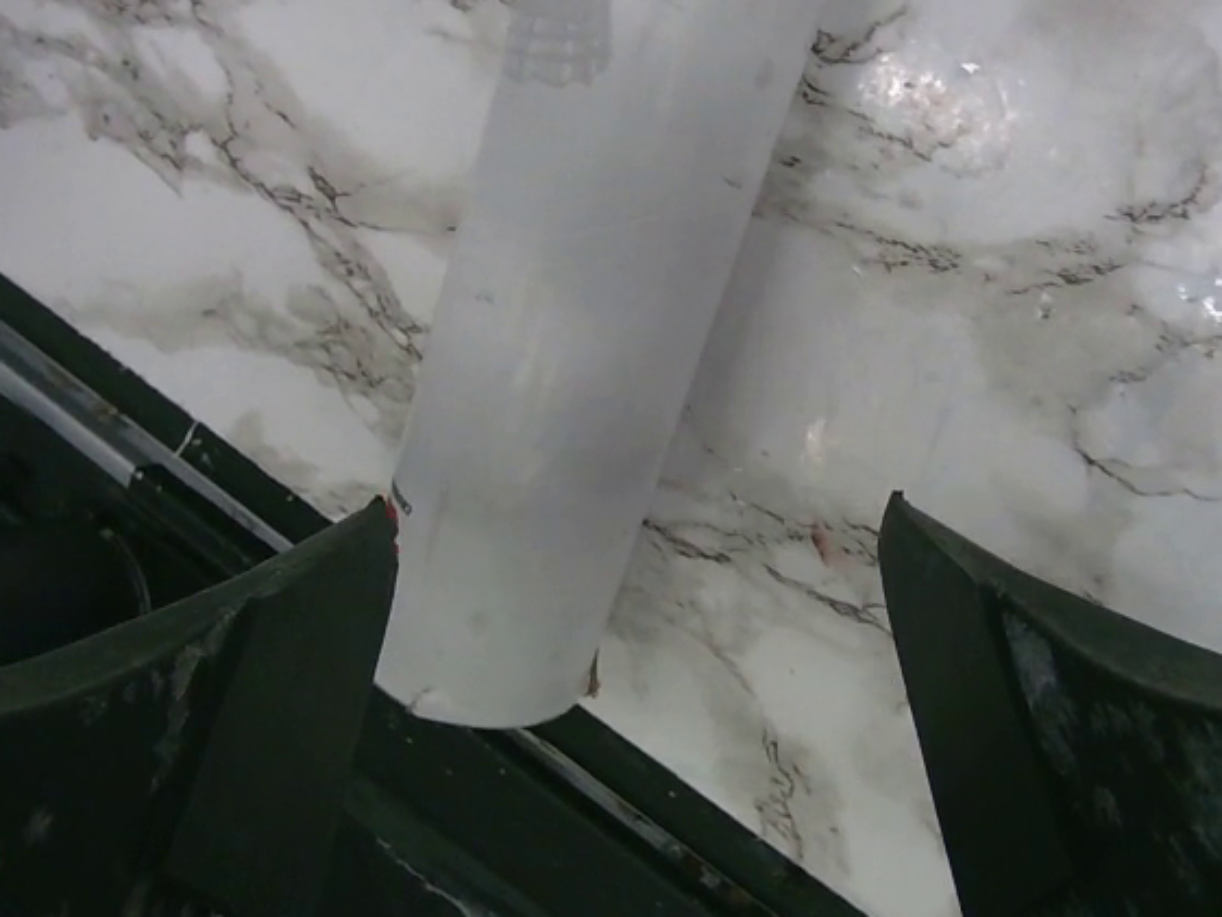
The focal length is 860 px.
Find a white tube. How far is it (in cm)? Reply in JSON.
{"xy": [661, 31], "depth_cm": 16.3}
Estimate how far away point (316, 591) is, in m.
0.116
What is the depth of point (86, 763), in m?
0.071
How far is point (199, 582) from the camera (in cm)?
31.6
